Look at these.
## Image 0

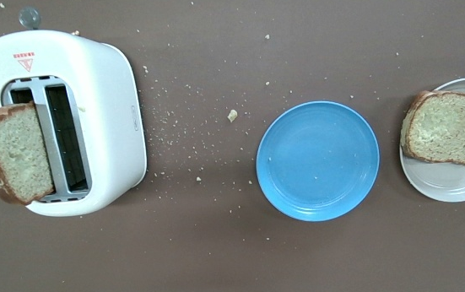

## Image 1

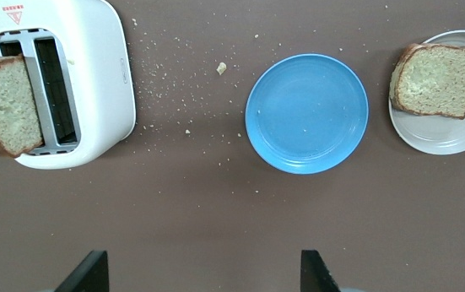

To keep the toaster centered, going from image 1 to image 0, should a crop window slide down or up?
Down
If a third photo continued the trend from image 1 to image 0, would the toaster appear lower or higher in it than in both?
Lower
